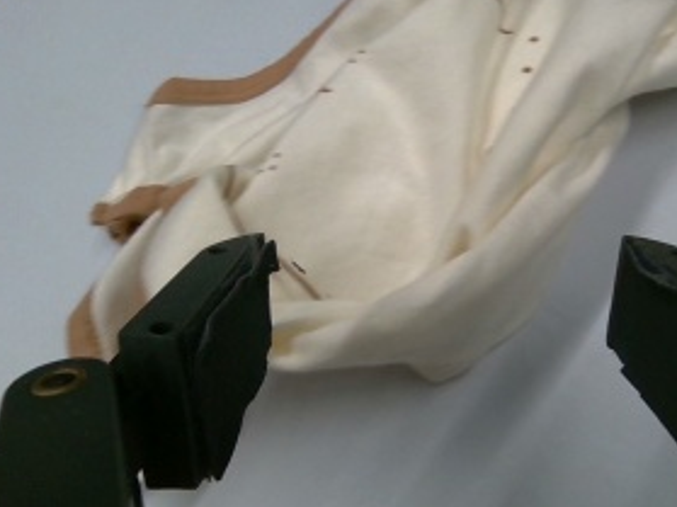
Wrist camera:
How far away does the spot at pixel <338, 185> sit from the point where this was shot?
145 mm.
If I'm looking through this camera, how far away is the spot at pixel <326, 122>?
153 mm.
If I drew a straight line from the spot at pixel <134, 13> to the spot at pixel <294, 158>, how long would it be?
199 mm.
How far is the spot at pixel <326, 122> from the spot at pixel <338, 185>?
21 mm.
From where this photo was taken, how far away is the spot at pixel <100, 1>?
311 mm.
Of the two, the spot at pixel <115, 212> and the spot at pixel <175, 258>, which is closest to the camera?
The spot at pixel <175, 258>.
